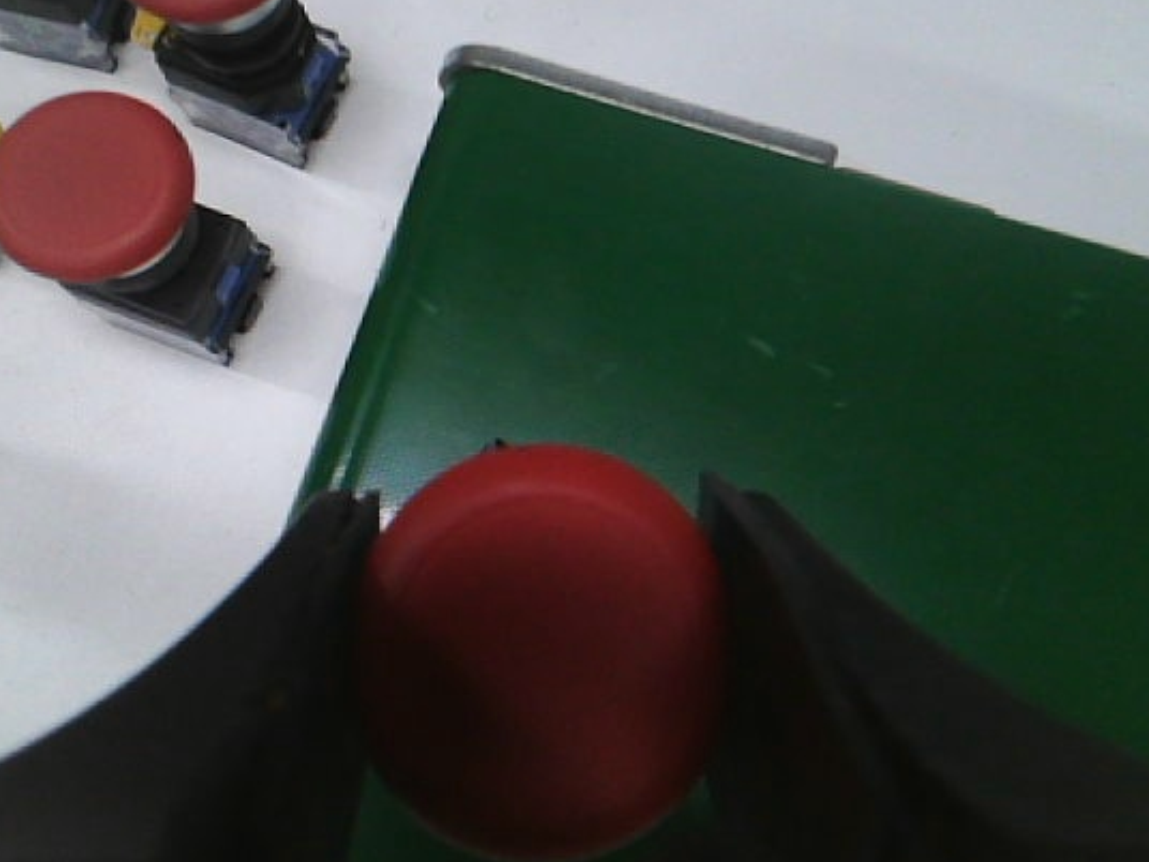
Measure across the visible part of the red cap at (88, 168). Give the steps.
Physical span ≈ 3.6 cm
Edge pixels: (88, 93), (88, 281)
Span in the image = 281 - 93 = 188 px
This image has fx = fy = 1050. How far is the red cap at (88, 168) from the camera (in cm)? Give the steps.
Depth = focal length · physical span / span in the image = 1050 · 3.6 / 188 = 20.1 cm
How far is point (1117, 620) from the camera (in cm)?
18.6
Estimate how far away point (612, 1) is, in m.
0.296
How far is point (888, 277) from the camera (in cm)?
20.2
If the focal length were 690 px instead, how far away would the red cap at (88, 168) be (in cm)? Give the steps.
Depth = focal length · physical span / span in the image = 690 · 3.6 / 188 = 13.2 cm
